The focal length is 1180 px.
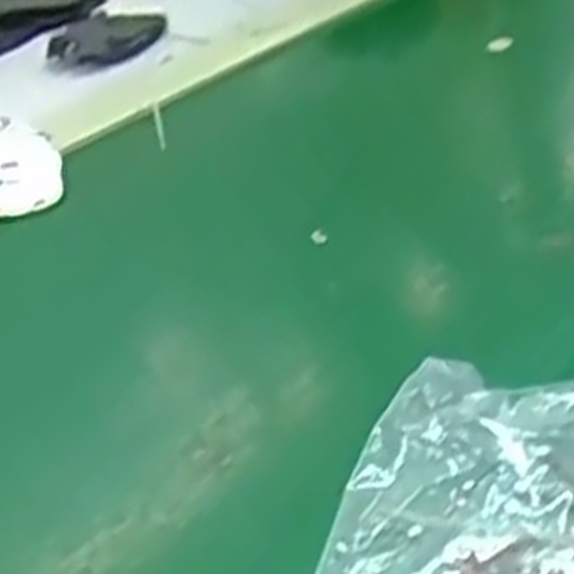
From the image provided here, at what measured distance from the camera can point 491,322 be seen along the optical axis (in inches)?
32.28

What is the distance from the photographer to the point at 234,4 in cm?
104.6

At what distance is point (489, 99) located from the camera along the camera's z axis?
1157 millimetres

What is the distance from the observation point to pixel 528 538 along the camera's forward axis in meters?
0.417

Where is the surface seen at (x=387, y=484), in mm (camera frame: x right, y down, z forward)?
(38, 75, 449)

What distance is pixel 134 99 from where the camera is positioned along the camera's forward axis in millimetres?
836

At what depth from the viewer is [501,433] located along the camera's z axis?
454 millimetres

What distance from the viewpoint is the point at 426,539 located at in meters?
0.427

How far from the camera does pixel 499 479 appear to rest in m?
0.440

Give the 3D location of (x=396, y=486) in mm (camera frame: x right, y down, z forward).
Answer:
(41, 75, 445)

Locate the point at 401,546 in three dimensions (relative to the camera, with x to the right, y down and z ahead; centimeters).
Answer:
(4.1, 9.3, 42.5)

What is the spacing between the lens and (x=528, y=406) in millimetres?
480
